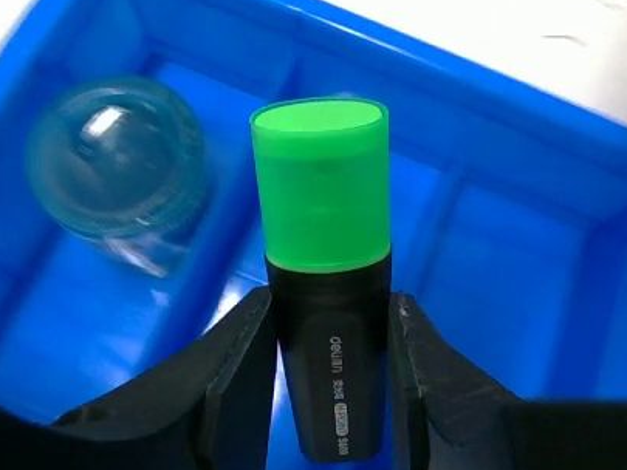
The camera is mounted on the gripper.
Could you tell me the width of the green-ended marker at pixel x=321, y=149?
About 2.6 cm.

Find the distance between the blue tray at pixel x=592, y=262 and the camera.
About 29.2 cm.

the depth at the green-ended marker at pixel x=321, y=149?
About 11.2 cm.

